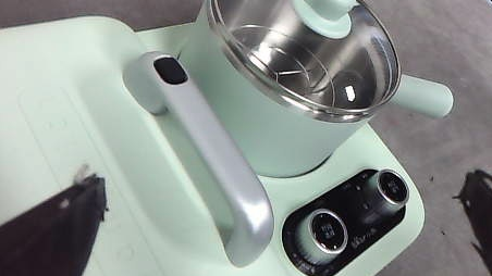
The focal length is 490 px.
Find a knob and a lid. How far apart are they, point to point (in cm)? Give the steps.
Knob: at (322, 233), depth ≈ 34.0 cm
Lid: at (293, 23), depth ≈ 36.6 cm
Gap across the image ≈ 14.8 cm
Depth gap = 36.6 - 34.0 = 2.6 cm
Distance = √(gap across the image² + depth gap²) = √(14.8² + 2.6²) = 15.0 cm
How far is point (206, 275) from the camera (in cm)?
27.2
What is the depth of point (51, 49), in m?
0.32
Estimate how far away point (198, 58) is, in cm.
34.8
